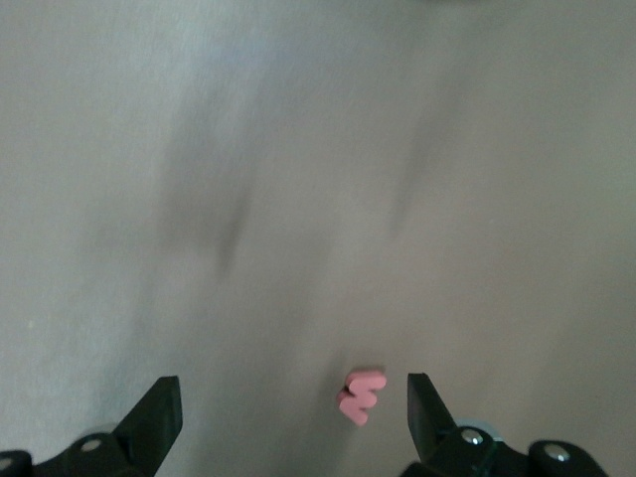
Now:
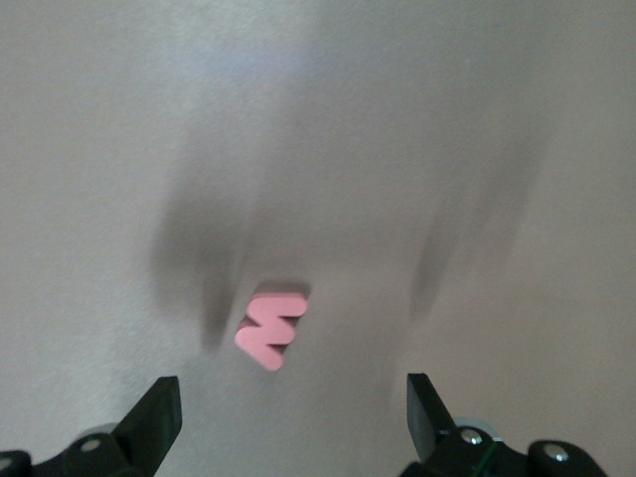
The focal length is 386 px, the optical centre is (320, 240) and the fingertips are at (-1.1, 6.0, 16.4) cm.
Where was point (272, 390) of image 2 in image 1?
[357, 437]
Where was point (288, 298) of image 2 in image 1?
[375, 377]
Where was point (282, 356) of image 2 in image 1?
[367, 415]
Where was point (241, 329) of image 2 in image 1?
[344, 398]
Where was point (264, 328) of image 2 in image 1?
[358, 398]
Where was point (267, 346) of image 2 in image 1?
[359, 409]
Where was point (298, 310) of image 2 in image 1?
[381, 385]
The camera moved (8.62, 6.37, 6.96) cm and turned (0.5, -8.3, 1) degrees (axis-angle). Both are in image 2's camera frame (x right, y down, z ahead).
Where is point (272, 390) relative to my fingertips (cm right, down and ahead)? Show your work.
In image 1: (357, 437)
Lens distortion: small
With the camera's turn undone = (357, 437) rotated by (-0.5, 8.3, -1) degrees = (419, 445)
Shift in x = 419 - 272 = 147 px
Pixels from centre = 419 - 320 = 99 px
Depth = (focal length × move right - pixels from centre × move ahead) / shift = (386 × 8.62 - 99 × 6.96) / 147 = (3327.32 - 689.04) / 147 = 2638.28 / 147 = 17.9 cm
Right of the camera = (x - centre x) × depth / focal length = (272 - 320) × 17.9 / 386 = -2.2 cm
Down from the camera = (y - centre y) × depth / focal length = (390 - 240) × 17.9 / 386 = 7.0 cm
From the fingertips = (right, down, depth) - fingertips = (-2.2, 7.0, 17.9) - (-1.1, 6.0, 16.4) = (-1.1, 1.0, 1.5) cm
Between the fingers? maybe
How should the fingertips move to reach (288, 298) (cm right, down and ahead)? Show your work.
In image 1: (375, 377)
Lens distortion: small
With the camera's turn undone = (375, 377) rotated by (-0.5, 8.3, -1) degrees = (436, 384)
Shift in x = 436 - 288 = 148 px
Pixels from centre = 436 - 320 = 116 px
Depth = (focal length × move right - pixels from centre × move ahead) / shift = (386 × 8.62 - 116 × 6.96) / 148 = (3327.32 - 807.36) / 148 = 2519.96 / 148 = 17.0 cm
Right of the camera = (x - centre x) × depth / focal length = (288 - 320) × 17.0 / 386 = -1.4 cm
Down from the camera = (y - centre y) × depth / focal length = (298 - 240) × 17.0 / 386 = 2.6 cm
From the fingertips = (right, down, depth) - fingertips = (-1.4, 2.6, 17.0) - (-1.1, 6.0, 16.4) = (-0.3, -3.4, 0.6) cm
Between the fingers? no
